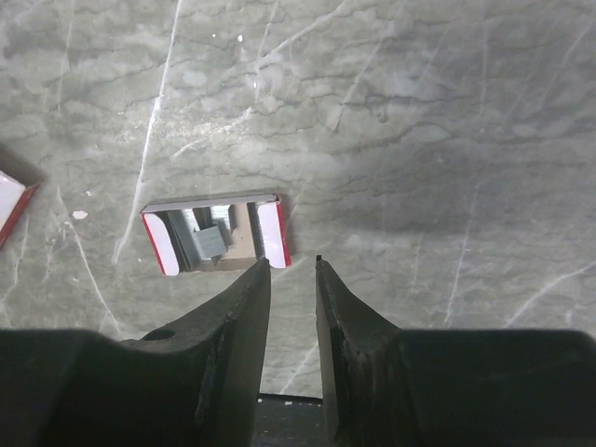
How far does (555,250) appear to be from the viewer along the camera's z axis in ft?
0.606

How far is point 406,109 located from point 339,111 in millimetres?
28

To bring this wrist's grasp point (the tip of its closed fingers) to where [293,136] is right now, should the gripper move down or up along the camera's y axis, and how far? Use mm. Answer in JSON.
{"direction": "up", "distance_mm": 57}

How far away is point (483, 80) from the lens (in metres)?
0.148

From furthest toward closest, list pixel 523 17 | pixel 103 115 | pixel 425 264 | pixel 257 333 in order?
pixel 425 264 → pixel 103 115 → pixel 523 17 → pixel 257 333

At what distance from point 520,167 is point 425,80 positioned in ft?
0.199

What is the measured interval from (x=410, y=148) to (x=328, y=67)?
0.050m

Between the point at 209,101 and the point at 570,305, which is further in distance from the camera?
the point at 570,305

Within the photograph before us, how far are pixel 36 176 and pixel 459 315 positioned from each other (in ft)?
0.779

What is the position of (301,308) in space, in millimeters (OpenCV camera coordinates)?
(-2, 51, 214)

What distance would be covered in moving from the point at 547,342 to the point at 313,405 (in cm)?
25.3

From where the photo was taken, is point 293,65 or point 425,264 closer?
point 293,65

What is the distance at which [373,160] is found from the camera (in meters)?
0.167

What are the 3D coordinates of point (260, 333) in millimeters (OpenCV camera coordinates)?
(-15, 38, 123)

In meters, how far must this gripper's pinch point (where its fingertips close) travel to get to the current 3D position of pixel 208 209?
0.060

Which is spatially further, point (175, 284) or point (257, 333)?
point (175, 284)

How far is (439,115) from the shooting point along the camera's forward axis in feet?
0.511

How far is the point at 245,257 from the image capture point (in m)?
0.198

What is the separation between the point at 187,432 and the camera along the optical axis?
6.1 cm

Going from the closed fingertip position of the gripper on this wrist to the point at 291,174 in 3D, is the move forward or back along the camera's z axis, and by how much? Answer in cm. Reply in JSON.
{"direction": "forward", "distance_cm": 2.4}

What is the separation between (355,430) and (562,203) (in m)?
0.165

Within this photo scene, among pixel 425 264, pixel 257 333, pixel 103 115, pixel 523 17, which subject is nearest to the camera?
pixel 257 333

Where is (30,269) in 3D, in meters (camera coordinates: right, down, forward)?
(-0.160, 0.028, 0.211)

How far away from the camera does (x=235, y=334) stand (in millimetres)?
82

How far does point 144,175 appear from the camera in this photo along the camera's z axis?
0.178 m

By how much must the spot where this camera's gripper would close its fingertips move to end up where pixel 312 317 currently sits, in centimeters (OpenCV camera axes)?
(1.0, 3.8, 6.7)

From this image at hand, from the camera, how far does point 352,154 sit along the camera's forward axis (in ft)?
0.545
